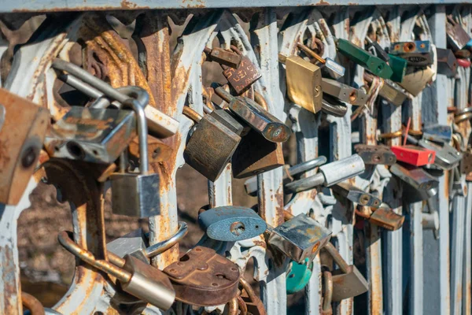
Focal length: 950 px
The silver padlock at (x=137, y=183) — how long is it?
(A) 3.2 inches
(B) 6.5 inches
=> A
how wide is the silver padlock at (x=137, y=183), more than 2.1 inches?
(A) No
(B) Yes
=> A
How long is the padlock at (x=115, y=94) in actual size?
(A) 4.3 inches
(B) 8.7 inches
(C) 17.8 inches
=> A
